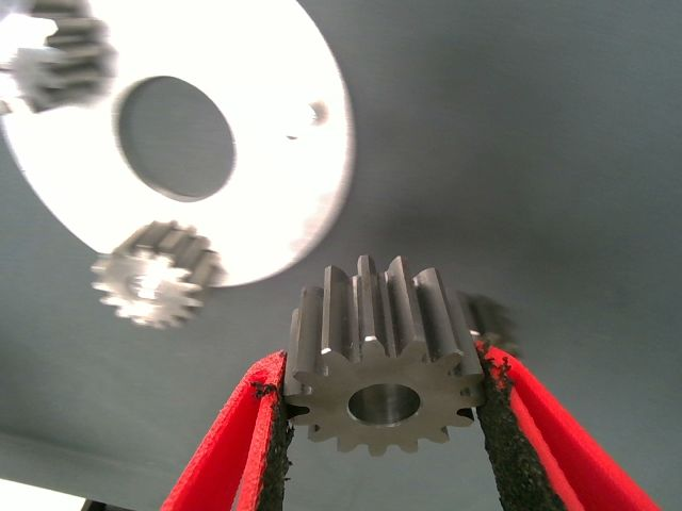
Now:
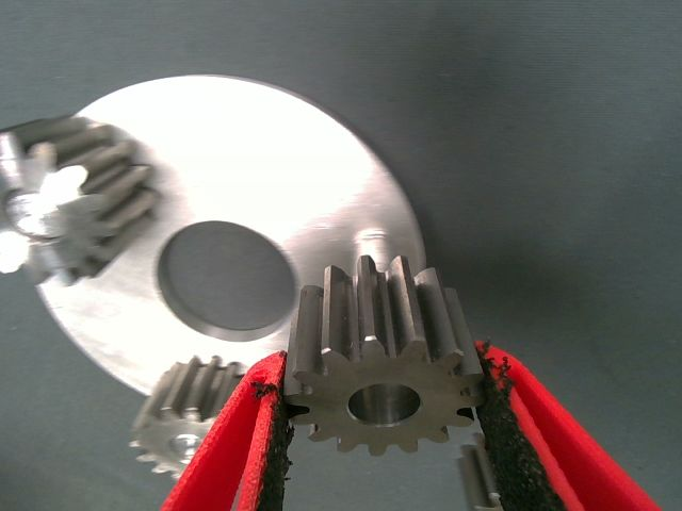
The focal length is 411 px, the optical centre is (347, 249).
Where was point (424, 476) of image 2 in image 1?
hidden
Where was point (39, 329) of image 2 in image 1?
[20, 198]
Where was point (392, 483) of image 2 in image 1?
hidden
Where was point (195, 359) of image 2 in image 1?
[153, 220]
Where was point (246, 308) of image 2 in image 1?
[196, 173]
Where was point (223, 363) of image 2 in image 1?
[178, 226]
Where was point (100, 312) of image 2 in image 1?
[68, 175]
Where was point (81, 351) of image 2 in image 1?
[57, 221]
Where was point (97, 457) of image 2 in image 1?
[80, 332]
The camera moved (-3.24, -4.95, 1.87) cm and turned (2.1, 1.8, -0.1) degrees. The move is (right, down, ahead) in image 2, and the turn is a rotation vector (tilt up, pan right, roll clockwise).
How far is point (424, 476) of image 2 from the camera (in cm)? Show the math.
Same point in image 1: hidden, so can't triangulate
Depth ≈ 20.7 cm
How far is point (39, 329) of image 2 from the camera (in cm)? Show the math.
Same point in image 1: (20, 198)
Lens distortion: small
With the camera's turn undone = (20, 198) rotated by (-2.1, -1.8, 0.1) degrees = (0, 212)
Parallax in y = 212 - 329 = -117 px
Pixels from centre = 212 - 249 = -37 px
Depth = (focal length · move down - pixels from centre · move ahead) / parallax = (411 · (-4.95) - (-37) · 1.87) / (-117) = (-2034.45 - (-69.19)) / (-117) = -1965.26 / (-117) = 16.8 cm
